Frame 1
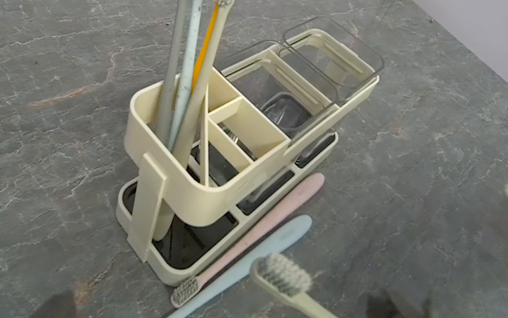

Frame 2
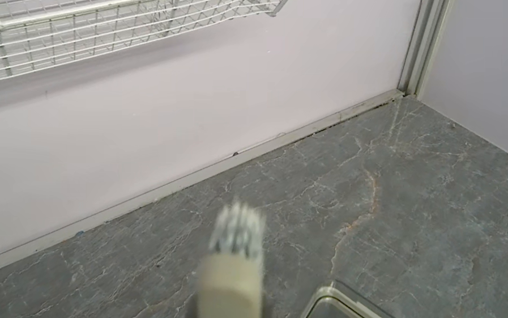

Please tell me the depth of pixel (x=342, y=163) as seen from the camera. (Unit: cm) 58.3 cm.
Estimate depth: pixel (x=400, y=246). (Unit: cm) 48.7 cm.
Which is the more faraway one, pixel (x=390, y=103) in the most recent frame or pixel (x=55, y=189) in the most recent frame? Pixel (x=390, y=103) in the most recent frame.
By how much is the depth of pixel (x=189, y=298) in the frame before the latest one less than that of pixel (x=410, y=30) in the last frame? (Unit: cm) 41.7 cm.
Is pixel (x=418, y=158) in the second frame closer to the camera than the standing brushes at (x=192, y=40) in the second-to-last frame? Nope.
